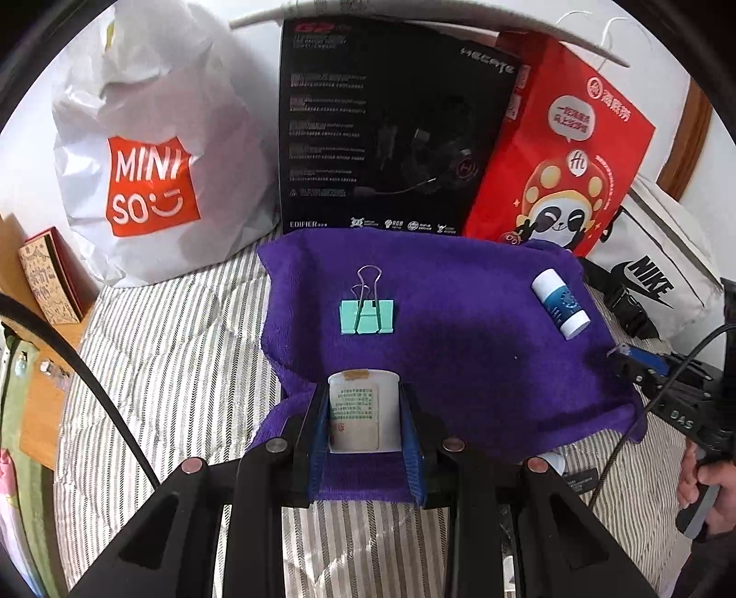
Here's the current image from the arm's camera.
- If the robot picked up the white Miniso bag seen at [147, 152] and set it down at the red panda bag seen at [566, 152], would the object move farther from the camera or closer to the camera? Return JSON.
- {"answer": "farther"}
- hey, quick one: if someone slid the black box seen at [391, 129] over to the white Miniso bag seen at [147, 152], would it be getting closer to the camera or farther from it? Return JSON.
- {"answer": "closer"}
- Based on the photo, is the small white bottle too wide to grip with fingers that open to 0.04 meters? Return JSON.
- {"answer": false}
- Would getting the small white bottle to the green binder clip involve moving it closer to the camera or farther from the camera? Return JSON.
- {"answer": "farther"}
